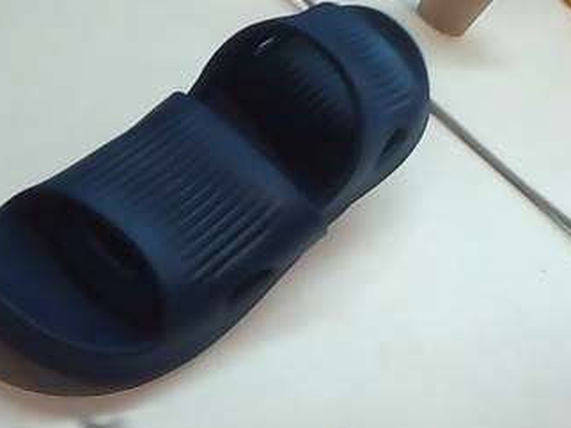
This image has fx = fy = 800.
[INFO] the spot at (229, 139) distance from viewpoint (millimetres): 407
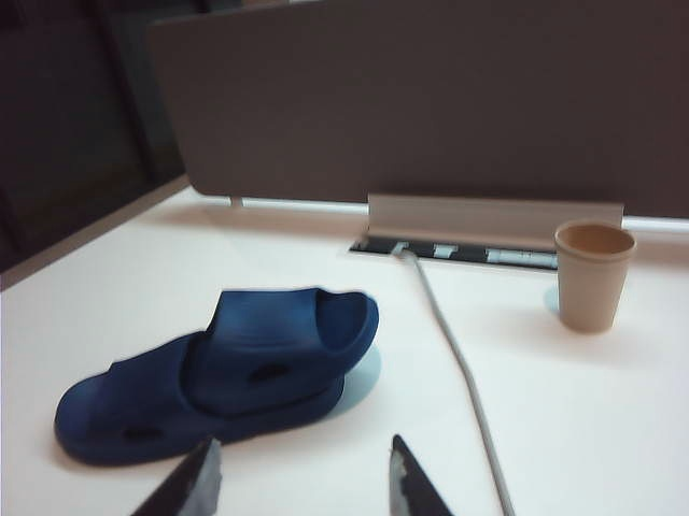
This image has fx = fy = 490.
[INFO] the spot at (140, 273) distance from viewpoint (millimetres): 792
